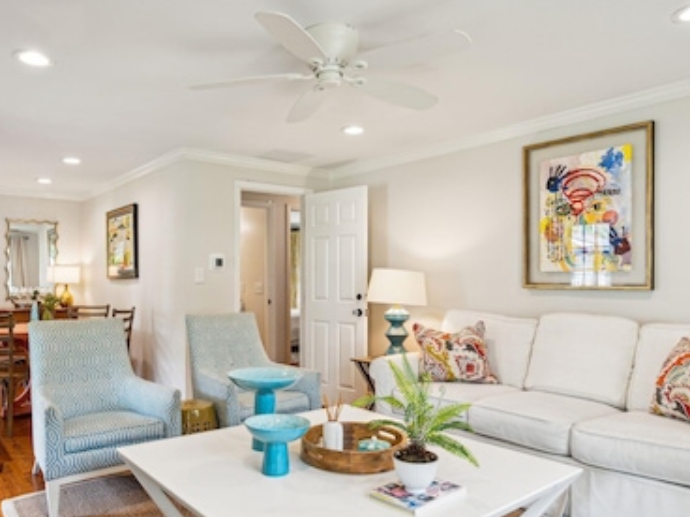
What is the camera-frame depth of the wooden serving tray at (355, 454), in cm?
206.6
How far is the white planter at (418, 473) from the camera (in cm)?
183.5
